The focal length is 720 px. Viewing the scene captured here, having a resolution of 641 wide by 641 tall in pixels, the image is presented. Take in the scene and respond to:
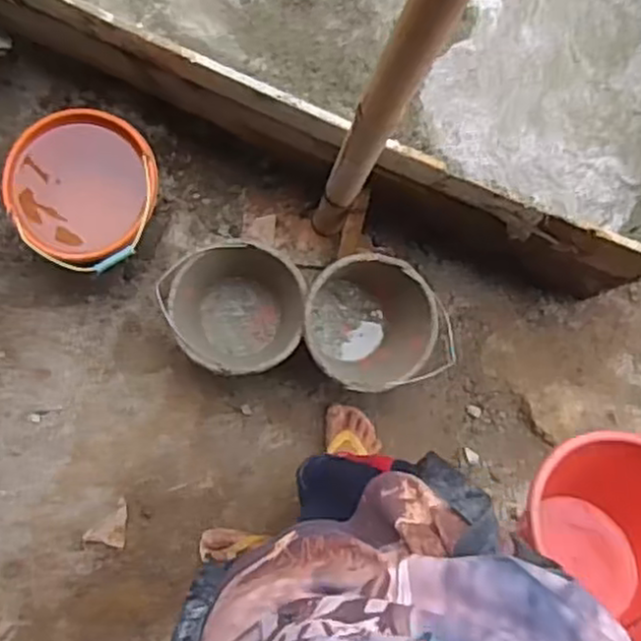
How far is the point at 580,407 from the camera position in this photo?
141.2 centimetres

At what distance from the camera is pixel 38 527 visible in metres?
1.300

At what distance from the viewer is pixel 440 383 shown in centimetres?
141.5

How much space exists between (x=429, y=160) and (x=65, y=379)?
78.9 centimetres

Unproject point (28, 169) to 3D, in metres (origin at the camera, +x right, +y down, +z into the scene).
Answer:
(-0.514, -0.264, 1.201)

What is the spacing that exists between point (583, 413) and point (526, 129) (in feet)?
1.777

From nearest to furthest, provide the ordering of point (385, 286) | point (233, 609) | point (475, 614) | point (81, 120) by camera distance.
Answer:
point (475, 614) → point (233, 609) → point (81, 120) → point (385, 286)

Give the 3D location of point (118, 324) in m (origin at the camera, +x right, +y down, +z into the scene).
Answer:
(-0.401, 0.008, 1.378)

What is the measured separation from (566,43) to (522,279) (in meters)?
0.465

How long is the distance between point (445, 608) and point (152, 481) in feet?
3.303

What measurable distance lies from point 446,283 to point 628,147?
0.410m

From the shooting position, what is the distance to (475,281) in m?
1.460

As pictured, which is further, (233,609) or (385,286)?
(385,286)

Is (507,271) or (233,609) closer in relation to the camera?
(233,609)

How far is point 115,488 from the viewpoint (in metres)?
1.315

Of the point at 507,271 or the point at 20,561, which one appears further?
the point at 507,271

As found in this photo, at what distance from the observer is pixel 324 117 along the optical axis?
1.147 meters

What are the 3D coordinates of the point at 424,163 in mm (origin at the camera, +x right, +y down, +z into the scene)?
(160, -248, 1156)

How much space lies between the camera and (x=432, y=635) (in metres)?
0.363

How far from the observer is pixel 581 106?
142.5 centimetres

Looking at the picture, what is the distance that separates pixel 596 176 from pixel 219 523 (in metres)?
0.956

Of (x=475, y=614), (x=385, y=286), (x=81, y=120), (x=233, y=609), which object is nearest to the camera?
(x=475, y=614)

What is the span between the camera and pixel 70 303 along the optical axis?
4.452 feet
